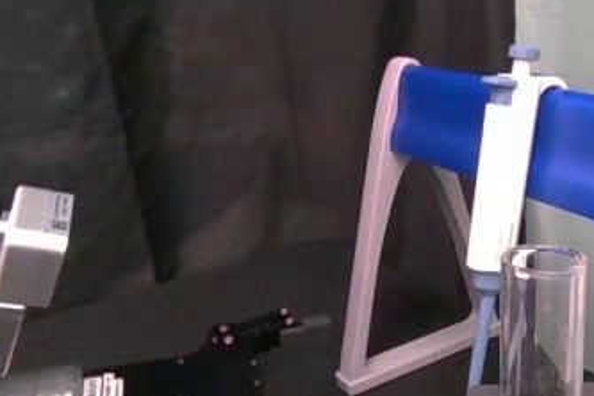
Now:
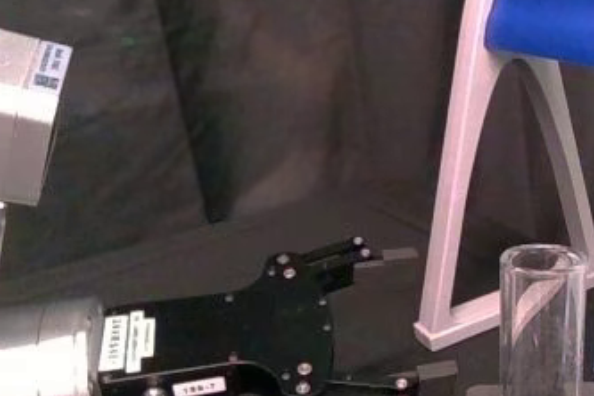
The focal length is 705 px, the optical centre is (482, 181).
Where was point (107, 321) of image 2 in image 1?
[86, 382]
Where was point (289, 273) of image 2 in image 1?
[228, 340]
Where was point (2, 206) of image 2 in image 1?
[23, 307]
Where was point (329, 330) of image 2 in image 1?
[258, 384]
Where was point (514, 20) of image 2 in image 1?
[411, 133]
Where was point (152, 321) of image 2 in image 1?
[120, 381]
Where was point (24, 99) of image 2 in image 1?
[46, 238]
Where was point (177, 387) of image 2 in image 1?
out of view
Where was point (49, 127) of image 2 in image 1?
[62, 256]
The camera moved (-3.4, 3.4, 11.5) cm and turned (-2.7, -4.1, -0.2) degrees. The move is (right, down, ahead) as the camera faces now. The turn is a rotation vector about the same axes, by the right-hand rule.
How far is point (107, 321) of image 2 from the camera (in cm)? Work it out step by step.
Match in image 1: (86, 382)
Lens distortion: small
Corrected for the turn = (86, 382) rotated by (2.7, 4.1, 0.2) degrees = (153, 339)
Parallax in x = 153 - 107 = 46 px
Pixels from centre = 153 - 482 = -329 px
Depth = (focal length * move right - pixels from centre * move ahead) / parallax = (705 * (-3.4) - (-329) * 11.5) / 46 = (-2397 - (-3783.5)) / 46 = 1386.5 / 46 = 30.1 cm
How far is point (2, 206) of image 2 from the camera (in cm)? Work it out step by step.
Match in image 1: (23, 307)
Lens distortion: small
Corrected for the turn = (23, 307) rotated by (2.7, 4.1, 0.2) degrees = (94, 267)
Parallax in x = 94 - 2 = 92 px
Pixels from centre = 94 - 482 = -388 px
Depth = (focal length * move right - pixels from centre * move ahead) / parallax = (705 * (-3.4) - (-388) * 11.5) / 92 = (-2397 - (-4462)) / 92 = 2065 / 92 = 22.4 cm
